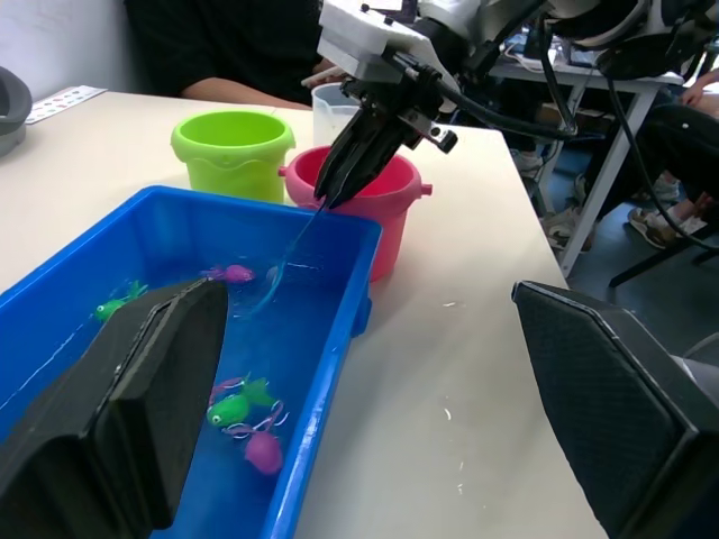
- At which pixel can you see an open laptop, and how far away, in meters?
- The camera can't see the open laptop from here.
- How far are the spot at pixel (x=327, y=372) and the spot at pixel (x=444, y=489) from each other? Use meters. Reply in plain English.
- 0.111 meters
